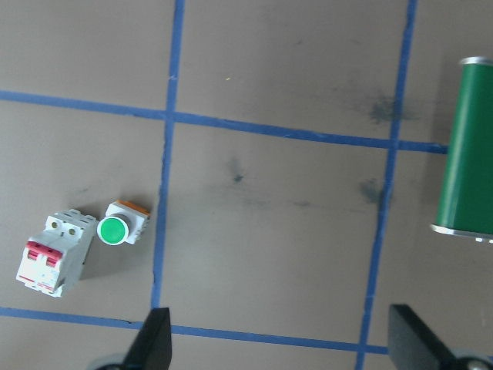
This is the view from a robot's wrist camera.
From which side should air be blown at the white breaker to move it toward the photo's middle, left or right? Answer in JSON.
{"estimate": "left"}
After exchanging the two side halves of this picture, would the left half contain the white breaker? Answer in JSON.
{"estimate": "no"}
